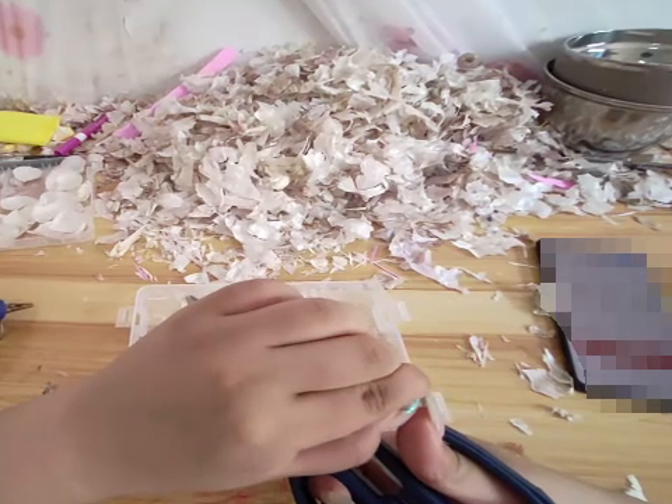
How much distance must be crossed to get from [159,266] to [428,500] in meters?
0.261

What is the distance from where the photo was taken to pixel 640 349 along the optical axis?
0.382 metres

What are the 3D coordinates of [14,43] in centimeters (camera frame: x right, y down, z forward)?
(-35.9, -31.7, 40.7)

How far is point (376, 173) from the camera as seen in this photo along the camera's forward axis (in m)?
0.412

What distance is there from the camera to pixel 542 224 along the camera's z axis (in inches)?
17.87

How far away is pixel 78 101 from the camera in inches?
18.83

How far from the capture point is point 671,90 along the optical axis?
47.5cm

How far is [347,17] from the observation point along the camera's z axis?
17.75 inches

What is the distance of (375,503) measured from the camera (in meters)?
0.176

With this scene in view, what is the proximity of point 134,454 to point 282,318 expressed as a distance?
75mm

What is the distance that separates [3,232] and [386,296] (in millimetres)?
334

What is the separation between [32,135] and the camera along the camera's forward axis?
1.382ft

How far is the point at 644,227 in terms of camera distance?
477mm

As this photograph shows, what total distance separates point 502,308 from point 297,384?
0.277 meters

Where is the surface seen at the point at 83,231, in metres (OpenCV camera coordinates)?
(-0.221, -0.024, 0.345)

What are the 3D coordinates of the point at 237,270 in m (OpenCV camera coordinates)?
(-0.079, 0.020, 0.345)
